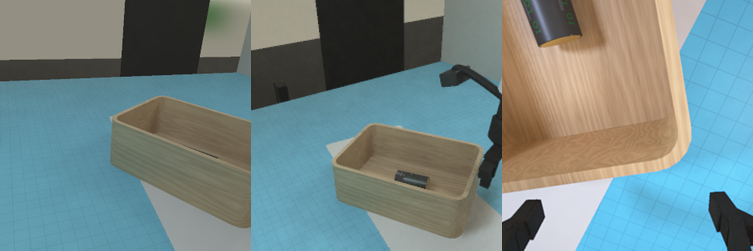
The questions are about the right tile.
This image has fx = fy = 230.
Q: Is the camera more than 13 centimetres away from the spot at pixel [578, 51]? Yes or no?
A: Yes.
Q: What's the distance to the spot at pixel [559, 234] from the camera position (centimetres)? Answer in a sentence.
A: From the viewpoint of this photo, the spot at pixel [559, 234] is 26.1 centimetres away.
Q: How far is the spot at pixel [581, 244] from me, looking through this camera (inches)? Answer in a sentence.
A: The spot at pixel [581, 244] sits 10.3 inches from the camera.
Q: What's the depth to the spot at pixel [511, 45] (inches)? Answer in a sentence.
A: In camera coordinates, the spot at pixel [511, 45] has a depth of 7.9 inches.
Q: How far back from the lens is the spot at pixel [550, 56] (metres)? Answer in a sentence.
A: The camera is separated from the spot at pixel [550, 56] by 0.199 metres.
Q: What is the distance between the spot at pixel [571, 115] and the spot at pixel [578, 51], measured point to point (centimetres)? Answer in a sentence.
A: Measured point to point, the spot at pixel [571, 115] and the spot at pixel [578, 51] are 5.5 centimetres apart.
